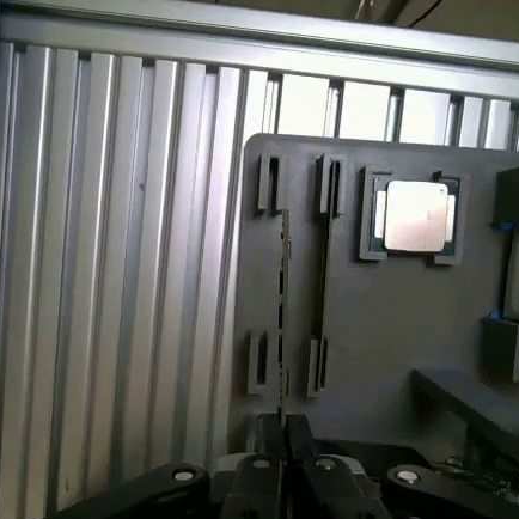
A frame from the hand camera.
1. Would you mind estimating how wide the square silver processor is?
Approx. 4.9cm.
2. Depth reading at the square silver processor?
Approx. 28.3cm.
